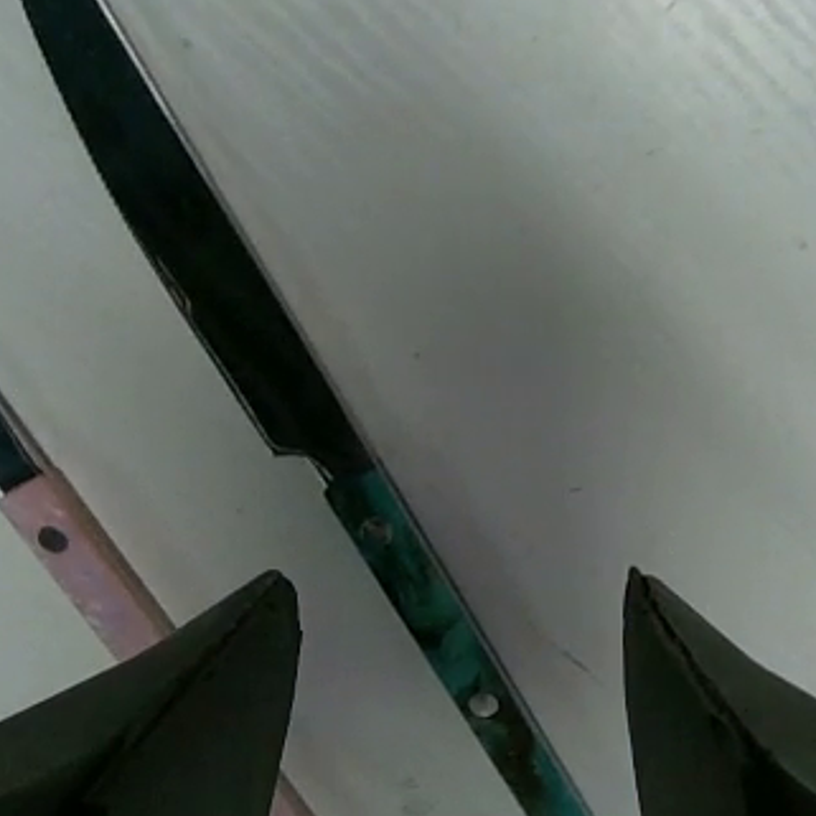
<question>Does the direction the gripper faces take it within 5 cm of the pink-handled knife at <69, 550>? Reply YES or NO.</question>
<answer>NO</answer>
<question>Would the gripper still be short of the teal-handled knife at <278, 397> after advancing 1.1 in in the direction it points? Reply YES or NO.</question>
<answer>YES</answer>
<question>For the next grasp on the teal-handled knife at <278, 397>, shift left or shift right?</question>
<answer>Left</answer>
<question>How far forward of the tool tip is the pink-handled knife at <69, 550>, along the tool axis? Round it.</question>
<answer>About 0.04 m</answer>
